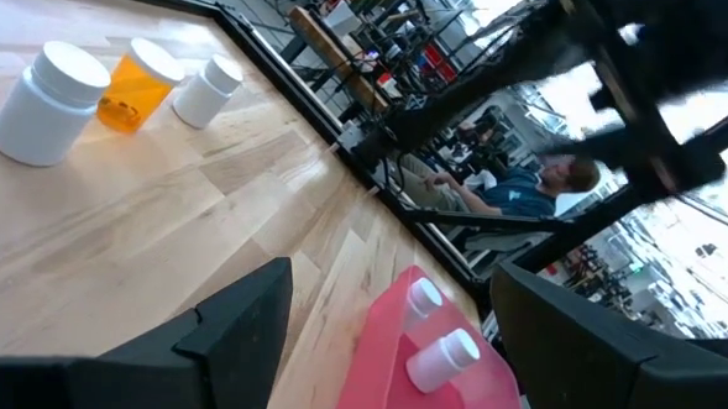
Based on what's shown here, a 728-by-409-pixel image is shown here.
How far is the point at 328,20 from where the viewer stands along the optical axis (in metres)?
1.944

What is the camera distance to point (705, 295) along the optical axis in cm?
355.5

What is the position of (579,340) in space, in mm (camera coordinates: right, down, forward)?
(39, 24, 71)

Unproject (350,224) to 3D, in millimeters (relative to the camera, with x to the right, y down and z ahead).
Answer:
(-20, 29, 578)

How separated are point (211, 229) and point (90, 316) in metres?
0.132

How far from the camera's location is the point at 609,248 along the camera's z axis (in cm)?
404.6

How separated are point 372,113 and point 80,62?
1519 mm

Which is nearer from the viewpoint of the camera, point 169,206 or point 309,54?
point 169,206

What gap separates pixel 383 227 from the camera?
675 mm

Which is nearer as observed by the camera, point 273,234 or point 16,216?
point 16,216

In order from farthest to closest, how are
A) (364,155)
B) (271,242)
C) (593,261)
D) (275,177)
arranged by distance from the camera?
(593,261) → (364,155) → (275,177) → (271,242)

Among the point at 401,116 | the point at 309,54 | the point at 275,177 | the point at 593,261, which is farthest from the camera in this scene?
the point at 593,261

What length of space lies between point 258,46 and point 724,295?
14.635ft

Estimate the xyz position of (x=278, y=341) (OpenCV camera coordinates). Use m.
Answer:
(-0.020, 0.032, 0.093)

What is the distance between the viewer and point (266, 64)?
2.371ft

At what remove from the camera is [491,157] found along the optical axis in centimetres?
221.7

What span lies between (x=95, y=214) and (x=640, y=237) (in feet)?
15.332

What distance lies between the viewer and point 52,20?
14.07 inches

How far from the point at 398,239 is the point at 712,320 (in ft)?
13.838

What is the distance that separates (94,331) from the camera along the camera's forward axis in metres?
0.210

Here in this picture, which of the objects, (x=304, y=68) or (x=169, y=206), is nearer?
(x=169, y=206)

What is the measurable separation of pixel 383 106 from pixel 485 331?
1.151 meters

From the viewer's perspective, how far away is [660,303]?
372.7 cm
